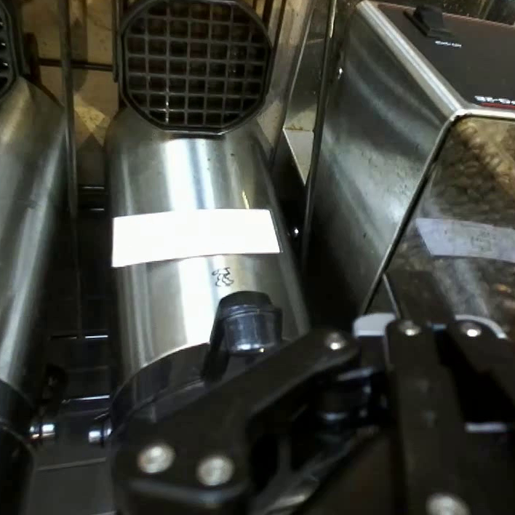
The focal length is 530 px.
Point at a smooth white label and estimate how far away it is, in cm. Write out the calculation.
Pixel: (167, 236)
Opposite edges: (113, 242), (274, 227)
Apparent size = sqrt((274 - 113)**2 + (242 - 227)**2) = 162 px
True size ~ 10.4 cm
Distance from the camera = focal length * true size / apparent size = 530 * 10.4 / 162 = 34.0 cm
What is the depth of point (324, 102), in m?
0.397
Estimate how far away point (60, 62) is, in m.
0.452
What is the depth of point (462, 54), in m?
0.316
